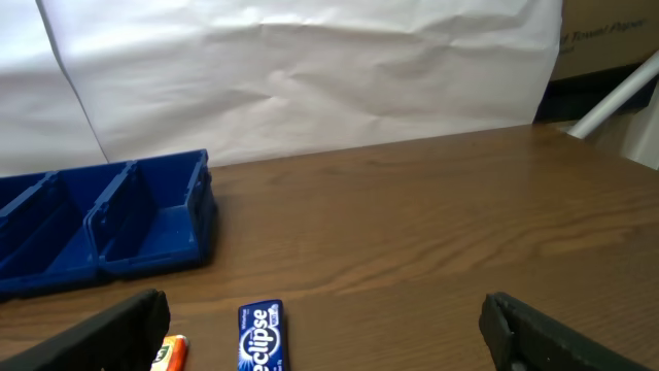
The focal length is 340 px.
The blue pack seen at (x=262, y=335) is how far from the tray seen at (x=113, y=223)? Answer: Around 8.7 in.
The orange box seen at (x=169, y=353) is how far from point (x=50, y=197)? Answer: Around 11.6 in.
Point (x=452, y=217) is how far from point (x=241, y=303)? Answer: Around 10.6 in.
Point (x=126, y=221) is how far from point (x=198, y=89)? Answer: Around 9.4 in.
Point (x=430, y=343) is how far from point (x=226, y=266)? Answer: Around 8.9 in.
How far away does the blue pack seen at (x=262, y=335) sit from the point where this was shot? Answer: Around 10.5 in.
